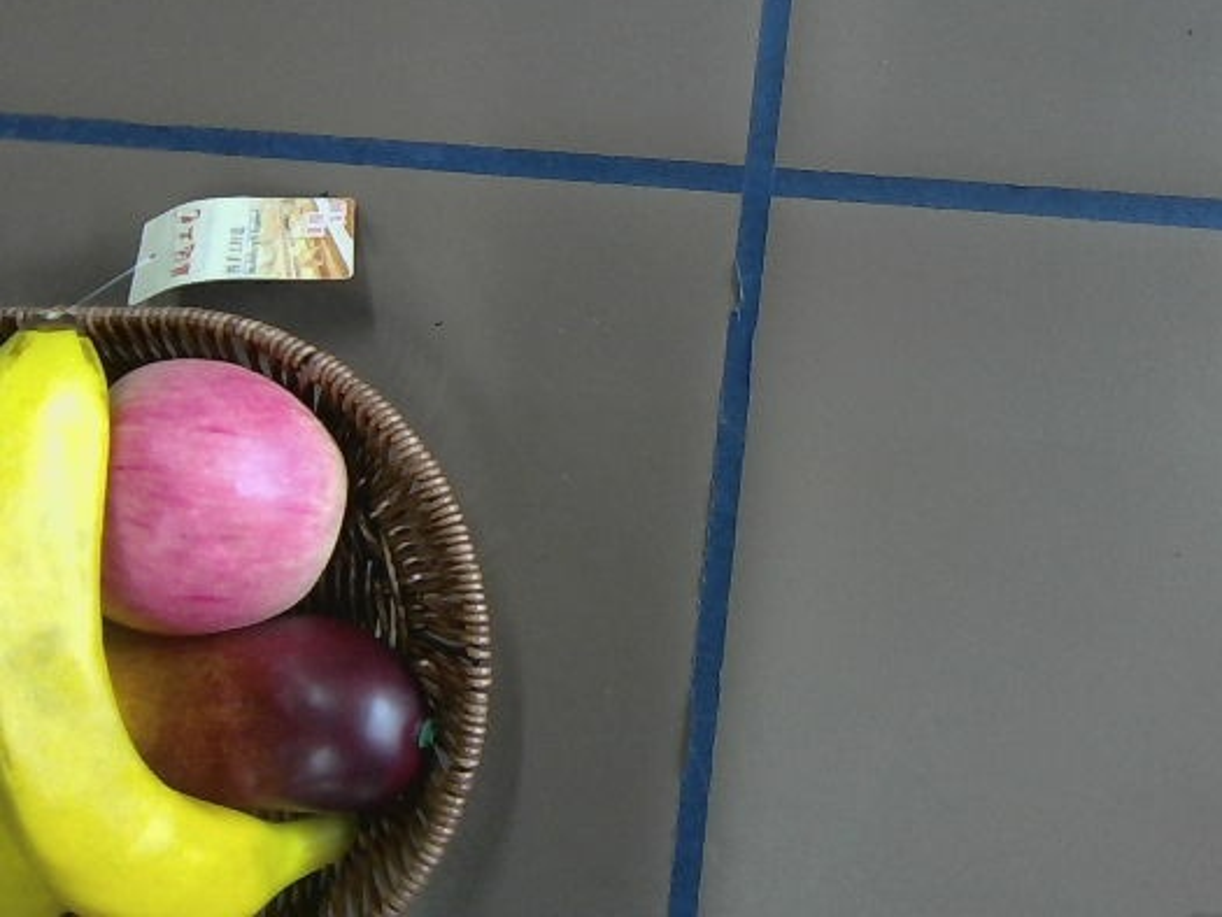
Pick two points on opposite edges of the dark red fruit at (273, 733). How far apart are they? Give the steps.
True size ≈ 5.9 cm
Edge pixels: (265, 624), (280, 819)
Apparent size = √((280 - 265)² + (819 - 624)²) = 196 px
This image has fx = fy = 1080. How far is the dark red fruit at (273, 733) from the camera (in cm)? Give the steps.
Distance from the camera = focal length × true size / apparent size = 1080 × 5.9 / 196 = 32.5 cm
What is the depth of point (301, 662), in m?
0.326
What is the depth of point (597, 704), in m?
0.375
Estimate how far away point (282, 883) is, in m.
0.326
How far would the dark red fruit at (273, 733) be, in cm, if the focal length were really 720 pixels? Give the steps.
Distance from the camera = focal length × true size / apparent size = 720 × 5.9 / 196 = 21.7 cm
